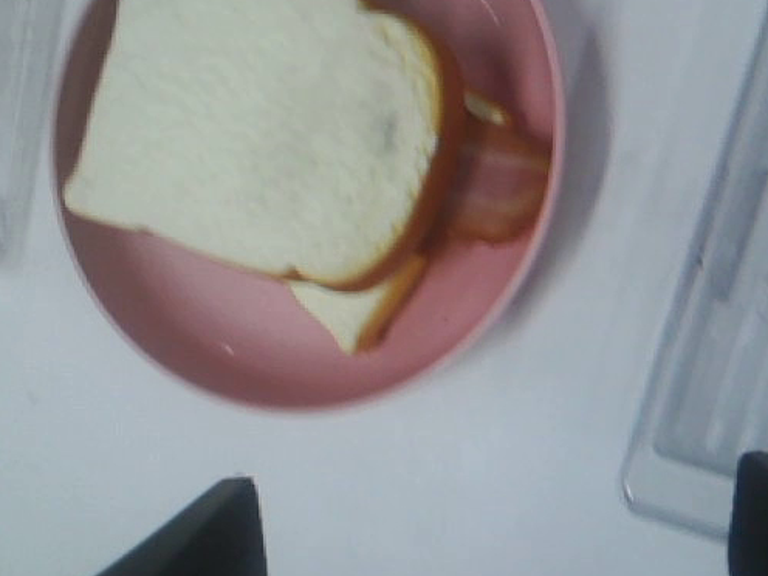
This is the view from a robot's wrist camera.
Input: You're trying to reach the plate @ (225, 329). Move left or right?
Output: left
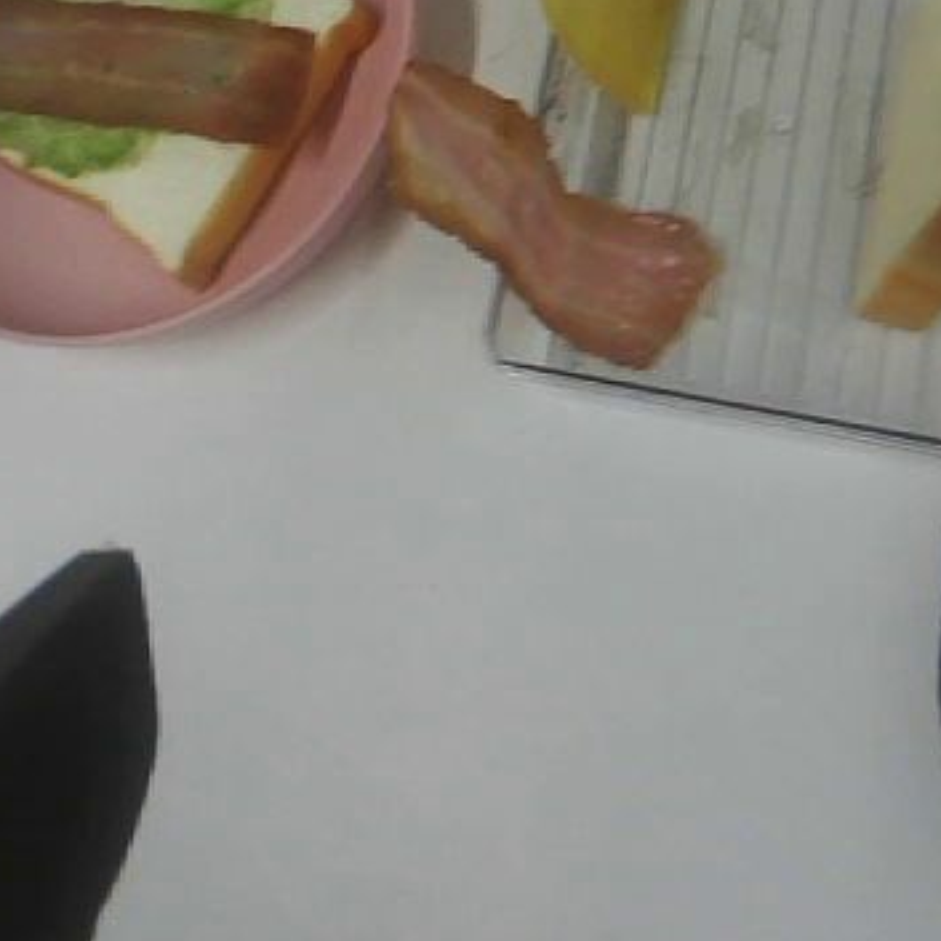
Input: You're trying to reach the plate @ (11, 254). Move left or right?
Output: left
